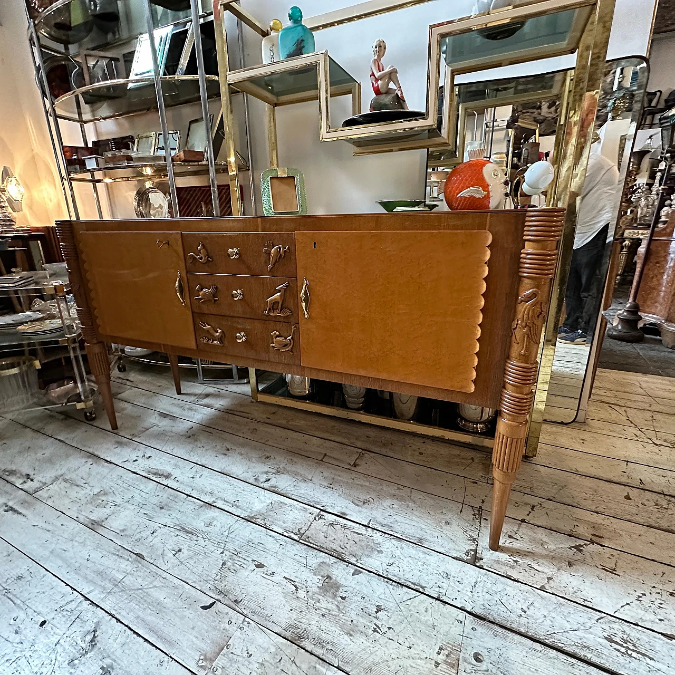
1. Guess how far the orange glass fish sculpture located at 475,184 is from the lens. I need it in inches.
57.1
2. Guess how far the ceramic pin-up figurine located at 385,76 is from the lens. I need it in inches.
75.6
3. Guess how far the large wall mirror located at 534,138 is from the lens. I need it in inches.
75.6
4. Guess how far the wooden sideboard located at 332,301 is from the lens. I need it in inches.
61.9
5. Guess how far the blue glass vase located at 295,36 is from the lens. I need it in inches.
80.3
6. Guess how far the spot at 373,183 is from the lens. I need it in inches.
93.7
